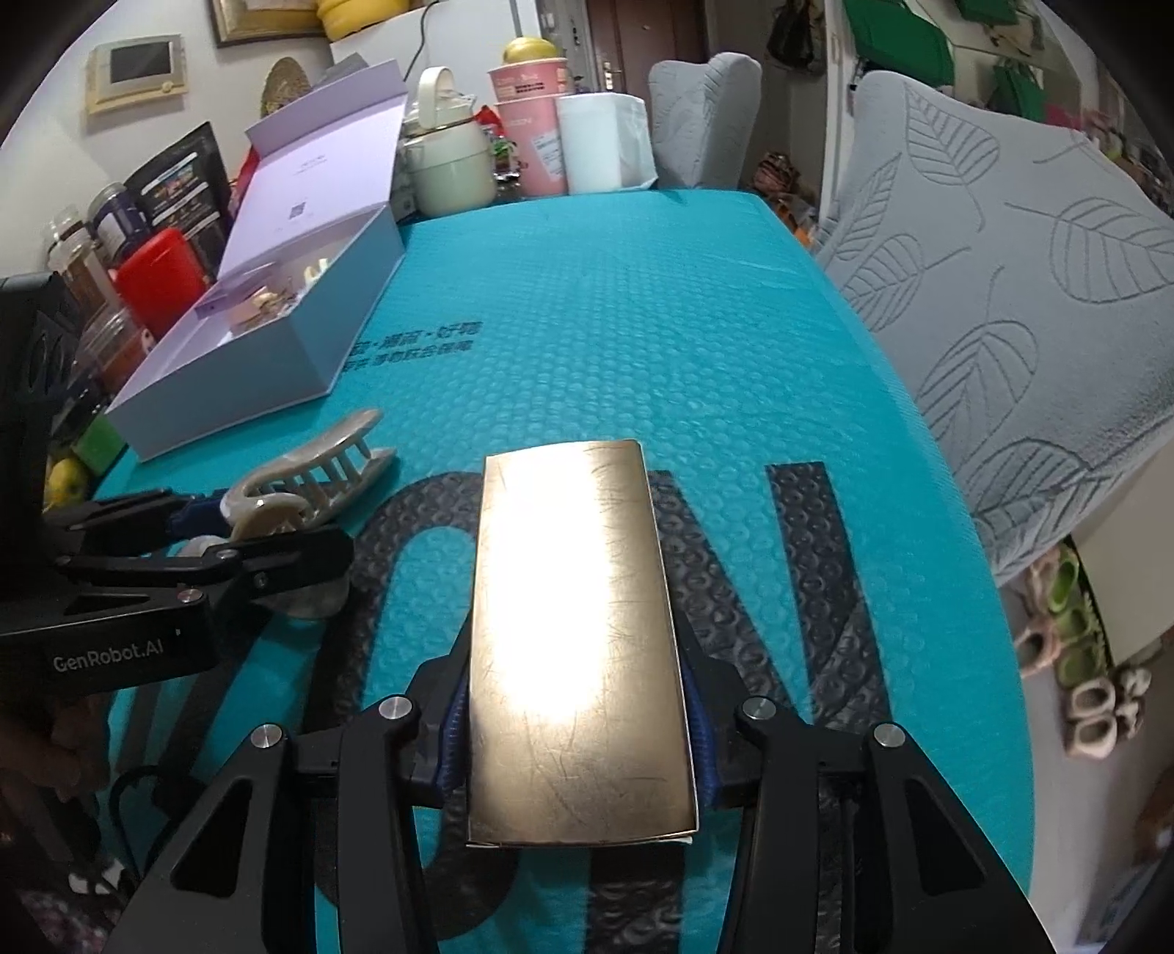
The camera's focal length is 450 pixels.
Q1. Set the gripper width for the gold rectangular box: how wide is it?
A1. 44 mm.

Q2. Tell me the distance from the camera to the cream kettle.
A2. 362 mm.

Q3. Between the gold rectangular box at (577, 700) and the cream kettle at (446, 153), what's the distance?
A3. 514 mm.

